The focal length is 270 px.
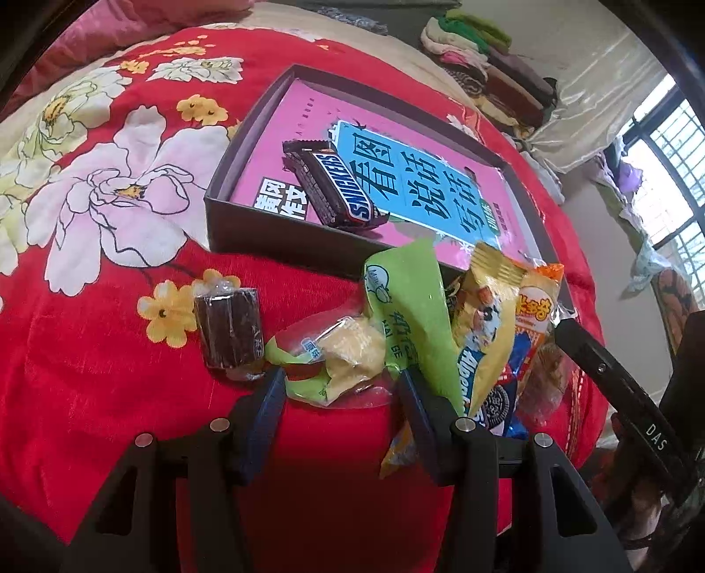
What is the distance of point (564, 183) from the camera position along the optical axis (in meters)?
1.113

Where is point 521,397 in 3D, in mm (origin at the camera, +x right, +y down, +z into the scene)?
(119, 66, 151)

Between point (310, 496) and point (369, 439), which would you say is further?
point (369, 439)

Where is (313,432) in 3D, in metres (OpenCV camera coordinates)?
(-0.014, 0.056, 0.107)

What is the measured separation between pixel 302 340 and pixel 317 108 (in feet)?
0.726

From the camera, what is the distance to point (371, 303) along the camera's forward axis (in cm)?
10.7

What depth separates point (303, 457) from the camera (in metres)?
0.101

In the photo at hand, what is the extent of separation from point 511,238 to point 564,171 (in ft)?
4.770

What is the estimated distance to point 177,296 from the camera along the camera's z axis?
3.82 inches

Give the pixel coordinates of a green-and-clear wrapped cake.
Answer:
(335, 357)

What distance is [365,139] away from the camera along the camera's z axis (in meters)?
0.214

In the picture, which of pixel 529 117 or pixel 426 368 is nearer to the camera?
pixel 426 368

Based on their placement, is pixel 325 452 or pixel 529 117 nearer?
pixel 325 452

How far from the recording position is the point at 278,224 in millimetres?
108

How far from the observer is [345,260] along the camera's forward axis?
0.128 meters

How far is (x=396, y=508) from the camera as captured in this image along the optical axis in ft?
0.340

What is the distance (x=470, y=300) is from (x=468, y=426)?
46 millimetres

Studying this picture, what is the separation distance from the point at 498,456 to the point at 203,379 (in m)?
0.109
